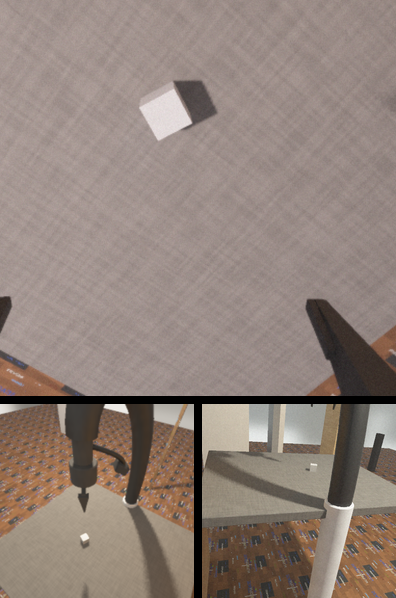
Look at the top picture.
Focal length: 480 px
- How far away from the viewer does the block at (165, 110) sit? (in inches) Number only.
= 14.4
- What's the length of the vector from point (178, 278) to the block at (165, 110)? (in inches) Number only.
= 7.0
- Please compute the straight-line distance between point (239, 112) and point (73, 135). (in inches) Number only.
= 5.5
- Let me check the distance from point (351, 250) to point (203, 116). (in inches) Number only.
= 7.7
